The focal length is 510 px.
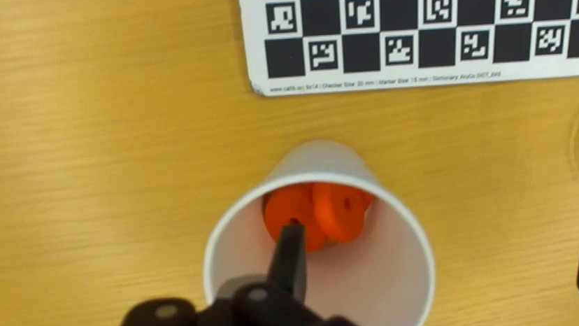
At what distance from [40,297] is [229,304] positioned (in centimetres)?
26.5

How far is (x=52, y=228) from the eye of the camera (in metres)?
0.320

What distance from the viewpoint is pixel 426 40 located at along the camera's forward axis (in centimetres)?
26.4

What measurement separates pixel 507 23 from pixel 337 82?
0.309 feet

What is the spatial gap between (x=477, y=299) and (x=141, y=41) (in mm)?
251

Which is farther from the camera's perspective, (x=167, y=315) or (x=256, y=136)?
(x=256, y=136)

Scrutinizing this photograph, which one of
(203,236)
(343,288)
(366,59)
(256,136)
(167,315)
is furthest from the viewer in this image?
(203,236)

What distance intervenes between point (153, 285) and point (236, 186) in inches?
3.32

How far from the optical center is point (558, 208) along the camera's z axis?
29.4cm

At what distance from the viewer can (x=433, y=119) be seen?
28.4 cm

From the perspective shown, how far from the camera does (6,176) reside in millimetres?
312

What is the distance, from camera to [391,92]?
0.281 meters

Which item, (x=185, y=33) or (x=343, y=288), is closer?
(x=343, y=288)

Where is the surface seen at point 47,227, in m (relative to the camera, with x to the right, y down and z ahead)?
(-0.141, 0.038, 0.320)

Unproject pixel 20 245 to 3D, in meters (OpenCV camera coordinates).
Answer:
(-0.158, 0.049, 0.324)

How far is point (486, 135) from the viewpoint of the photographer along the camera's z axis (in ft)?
0.933

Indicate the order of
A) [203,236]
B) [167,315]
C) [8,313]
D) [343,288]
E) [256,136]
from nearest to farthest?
[167,315]
[343,288]
[256,136]
[203,236]
[8,313]

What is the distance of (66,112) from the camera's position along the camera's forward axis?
0.979 feet

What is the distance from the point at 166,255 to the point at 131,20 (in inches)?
5.39

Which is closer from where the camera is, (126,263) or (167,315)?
(167,315)

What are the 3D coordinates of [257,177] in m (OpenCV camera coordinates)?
(-0.018, 0.008, 0.302)

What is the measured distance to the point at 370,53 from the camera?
0.882 ft

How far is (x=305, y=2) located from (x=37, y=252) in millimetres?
217
